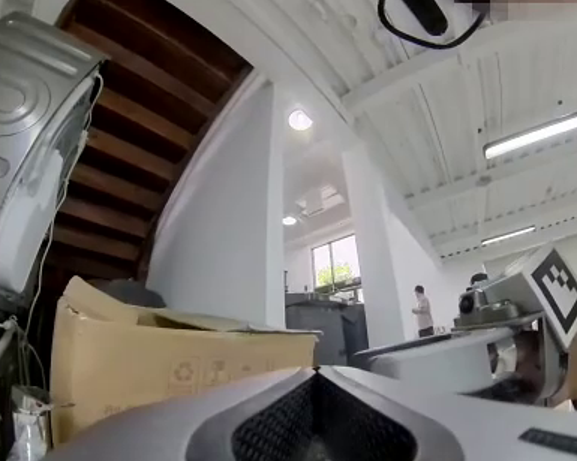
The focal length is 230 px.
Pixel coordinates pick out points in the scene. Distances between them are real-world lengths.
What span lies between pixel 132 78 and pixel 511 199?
5374 mm

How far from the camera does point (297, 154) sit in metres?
2.508

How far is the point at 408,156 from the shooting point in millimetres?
2456

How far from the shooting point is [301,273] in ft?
10.946

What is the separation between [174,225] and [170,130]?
84.1cm

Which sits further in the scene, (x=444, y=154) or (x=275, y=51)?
(x=444, y=154)

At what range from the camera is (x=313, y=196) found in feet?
9.971

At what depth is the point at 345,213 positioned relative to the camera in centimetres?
309.9

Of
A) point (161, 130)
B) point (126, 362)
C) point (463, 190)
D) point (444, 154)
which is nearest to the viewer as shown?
point (126, 362)

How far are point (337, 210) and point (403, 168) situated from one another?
1.051 meters

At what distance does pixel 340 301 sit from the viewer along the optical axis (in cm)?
125.9

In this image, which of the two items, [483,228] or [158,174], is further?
[483,228]

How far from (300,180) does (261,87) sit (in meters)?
1.384

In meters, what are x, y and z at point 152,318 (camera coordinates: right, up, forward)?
(-0.527, -0.323, 0.769)

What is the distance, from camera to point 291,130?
220.8cm

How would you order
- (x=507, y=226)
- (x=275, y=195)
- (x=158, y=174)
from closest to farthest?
(x=275, y=195) < (x=158, y=174) < (x=507, y=226)

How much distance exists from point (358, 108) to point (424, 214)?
2.691 meters

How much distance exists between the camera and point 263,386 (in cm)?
7.8

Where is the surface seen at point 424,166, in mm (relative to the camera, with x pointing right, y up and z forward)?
(1738, 859, 2581)

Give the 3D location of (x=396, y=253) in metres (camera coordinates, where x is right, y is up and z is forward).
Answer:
(0.764, -0.159, 1.484)

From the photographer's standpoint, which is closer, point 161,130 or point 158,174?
point 161,130

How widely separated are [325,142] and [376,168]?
0.691 metres

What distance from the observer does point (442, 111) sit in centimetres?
183.7
